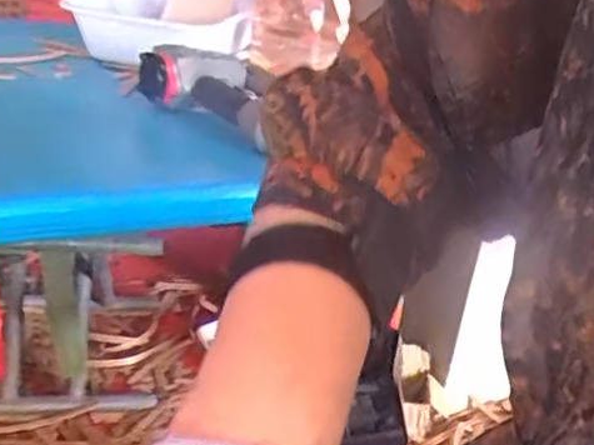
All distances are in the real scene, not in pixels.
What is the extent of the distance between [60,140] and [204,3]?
0.32m

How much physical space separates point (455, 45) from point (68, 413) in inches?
37.48

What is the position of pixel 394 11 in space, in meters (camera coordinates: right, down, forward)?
(0.043, -0.092, 0.320)

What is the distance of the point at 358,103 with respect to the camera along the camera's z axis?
0.30 metres

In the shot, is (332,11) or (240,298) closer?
(240,298)

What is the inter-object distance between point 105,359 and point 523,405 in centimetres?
105.9

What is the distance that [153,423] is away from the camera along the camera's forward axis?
3.599 feet

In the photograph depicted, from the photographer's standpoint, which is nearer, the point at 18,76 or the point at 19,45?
the point at 18,76

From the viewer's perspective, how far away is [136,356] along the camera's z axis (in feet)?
4.02

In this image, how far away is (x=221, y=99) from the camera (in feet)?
2.68

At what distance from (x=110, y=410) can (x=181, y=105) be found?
1.690 ft

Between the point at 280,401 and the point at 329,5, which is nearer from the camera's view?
the point at 280,401

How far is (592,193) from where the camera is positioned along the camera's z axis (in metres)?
0.20

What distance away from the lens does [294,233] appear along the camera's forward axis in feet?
0.91

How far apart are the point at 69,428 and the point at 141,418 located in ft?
0.33

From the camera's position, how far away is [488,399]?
1.19 metres

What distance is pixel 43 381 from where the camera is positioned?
3.815ft

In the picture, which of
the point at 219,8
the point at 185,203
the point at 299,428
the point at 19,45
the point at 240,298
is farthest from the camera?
the point at 219,8

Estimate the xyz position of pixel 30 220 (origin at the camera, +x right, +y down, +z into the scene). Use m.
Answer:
(-0.211, -0.001, 0.609)

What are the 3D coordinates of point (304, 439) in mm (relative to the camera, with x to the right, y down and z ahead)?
(2, 66, 221)

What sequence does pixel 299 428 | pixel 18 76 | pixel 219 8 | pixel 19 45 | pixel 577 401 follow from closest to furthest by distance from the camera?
pixel 577 401
pixel 299 428
pixel 18 76
pixel 19 45
pixel 219 8

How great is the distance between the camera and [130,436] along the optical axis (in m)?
1.06

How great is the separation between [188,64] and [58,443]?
1.845ft
